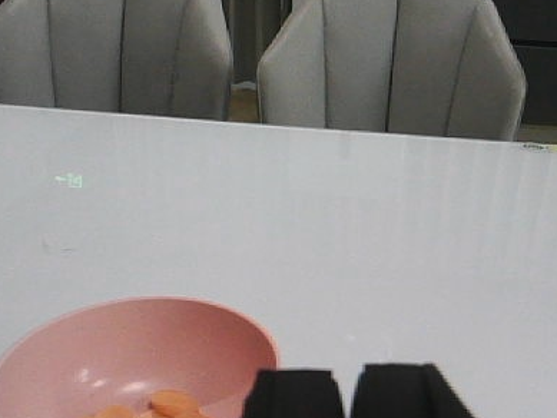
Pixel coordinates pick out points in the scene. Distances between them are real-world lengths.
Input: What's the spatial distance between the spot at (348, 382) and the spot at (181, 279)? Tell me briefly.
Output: Straight line: 17.5 cm.
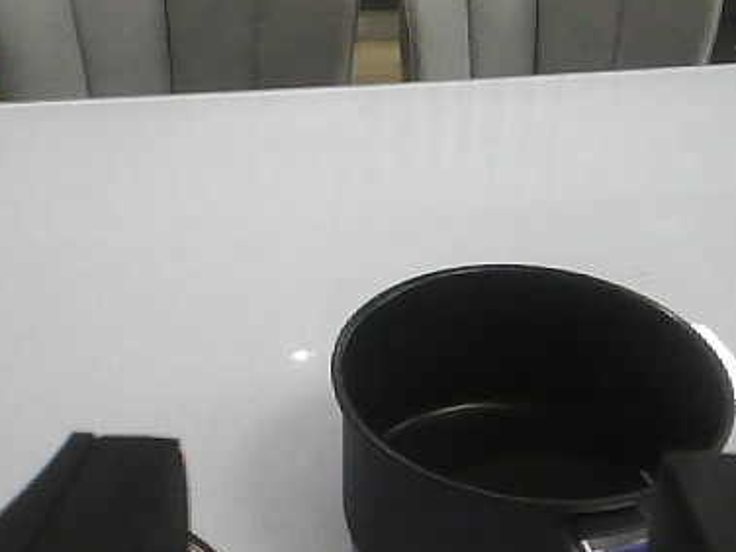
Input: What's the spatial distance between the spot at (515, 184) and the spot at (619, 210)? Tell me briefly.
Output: Straight line: 8.5 cm.
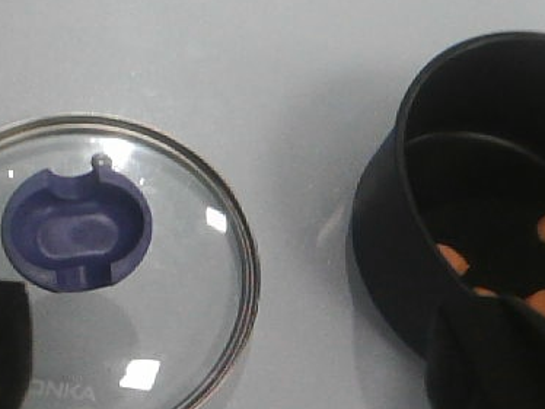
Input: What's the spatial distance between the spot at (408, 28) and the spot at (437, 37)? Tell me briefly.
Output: Straight line: 1.9 cm.
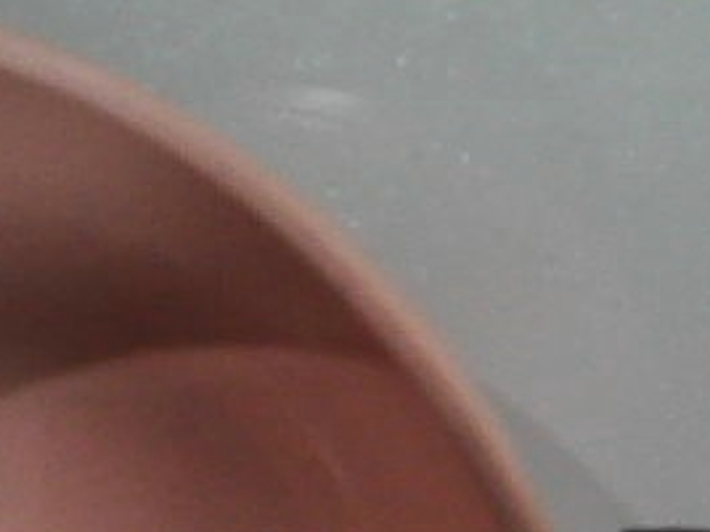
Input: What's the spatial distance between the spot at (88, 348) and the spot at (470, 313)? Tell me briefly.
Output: Straight line: 4.6 cm.
